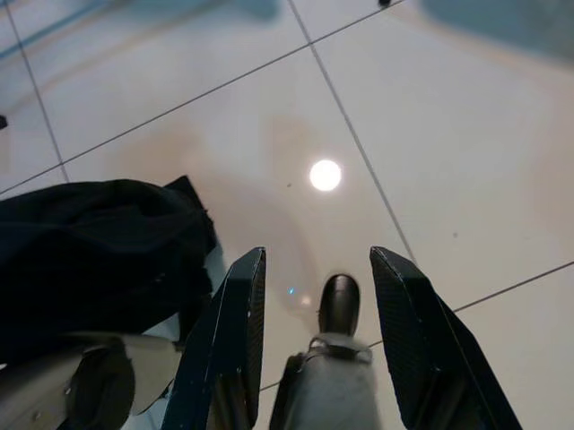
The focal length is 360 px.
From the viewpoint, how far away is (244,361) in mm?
70

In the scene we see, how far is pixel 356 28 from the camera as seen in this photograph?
0.696 metres

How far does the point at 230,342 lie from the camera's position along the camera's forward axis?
0.073 m

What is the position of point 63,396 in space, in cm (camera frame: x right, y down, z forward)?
(-17.8, 15.0, 29.0)

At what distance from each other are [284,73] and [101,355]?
577mm

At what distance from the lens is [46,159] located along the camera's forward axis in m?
0.784

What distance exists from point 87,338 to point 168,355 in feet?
0.431

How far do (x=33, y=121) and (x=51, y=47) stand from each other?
17.9 centimetres

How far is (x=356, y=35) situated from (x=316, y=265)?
445 millimetres

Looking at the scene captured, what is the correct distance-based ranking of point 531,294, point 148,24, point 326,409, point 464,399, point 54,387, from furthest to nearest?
point 148,24 → point 531,294 → point 54,387 → point 326,409 → point 464,399

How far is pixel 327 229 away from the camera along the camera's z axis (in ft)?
2.183

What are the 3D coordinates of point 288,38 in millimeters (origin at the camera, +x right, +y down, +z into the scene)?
(5, -341, 720)

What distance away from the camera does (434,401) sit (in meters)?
0.072

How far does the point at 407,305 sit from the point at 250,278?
0.124 feet

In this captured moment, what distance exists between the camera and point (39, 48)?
0.827m

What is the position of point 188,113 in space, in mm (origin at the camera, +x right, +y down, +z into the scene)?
(-200, -200, 748)

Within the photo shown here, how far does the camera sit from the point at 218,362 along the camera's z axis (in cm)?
7.0

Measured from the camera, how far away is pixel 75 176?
768mm

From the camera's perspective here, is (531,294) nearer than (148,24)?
Yes

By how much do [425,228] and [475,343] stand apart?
59.4 centimetres

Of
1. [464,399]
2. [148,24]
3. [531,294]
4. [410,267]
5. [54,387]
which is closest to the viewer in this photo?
[464,399]

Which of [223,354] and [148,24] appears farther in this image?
[148,24]
